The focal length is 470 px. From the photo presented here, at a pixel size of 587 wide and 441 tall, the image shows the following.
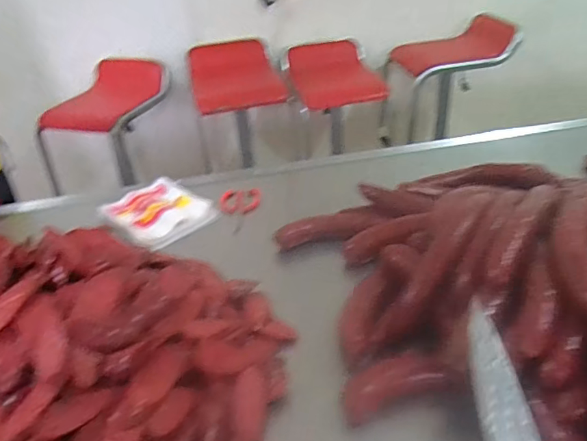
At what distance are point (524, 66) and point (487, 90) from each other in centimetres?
19.7

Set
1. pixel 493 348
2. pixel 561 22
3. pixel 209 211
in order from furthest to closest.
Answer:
pixel 561 22, pixel 209 211, pixel 493 348

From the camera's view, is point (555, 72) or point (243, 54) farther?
point (555, 72)

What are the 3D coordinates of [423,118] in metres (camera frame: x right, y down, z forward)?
(0.556, -0.433, 2.008)

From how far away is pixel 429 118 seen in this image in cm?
200.8

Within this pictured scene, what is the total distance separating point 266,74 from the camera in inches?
76.98

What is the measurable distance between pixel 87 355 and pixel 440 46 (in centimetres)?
192.3

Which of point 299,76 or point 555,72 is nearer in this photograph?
point 299,76

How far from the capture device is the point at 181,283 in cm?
63.7

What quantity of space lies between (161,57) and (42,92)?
487mm

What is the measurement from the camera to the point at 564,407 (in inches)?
17.78

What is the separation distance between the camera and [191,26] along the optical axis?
6.459 feet

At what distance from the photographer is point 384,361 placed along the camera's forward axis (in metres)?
0.56

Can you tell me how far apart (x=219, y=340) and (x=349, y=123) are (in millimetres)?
1861

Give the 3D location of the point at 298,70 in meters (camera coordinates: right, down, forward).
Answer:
(0.022, -0.626, 1.974)

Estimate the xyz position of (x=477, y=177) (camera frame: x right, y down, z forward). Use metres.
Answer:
(0.332, -0.079, 0.853)

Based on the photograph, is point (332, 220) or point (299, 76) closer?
point (332, 220)

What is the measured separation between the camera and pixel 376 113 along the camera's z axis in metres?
2.25

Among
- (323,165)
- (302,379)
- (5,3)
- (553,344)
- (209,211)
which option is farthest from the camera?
(5,3)

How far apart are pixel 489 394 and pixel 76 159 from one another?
1939 mm

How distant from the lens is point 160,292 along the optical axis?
0.60 metres

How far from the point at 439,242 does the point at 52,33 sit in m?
1.76

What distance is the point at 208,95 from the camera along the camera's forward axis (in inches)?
75.86
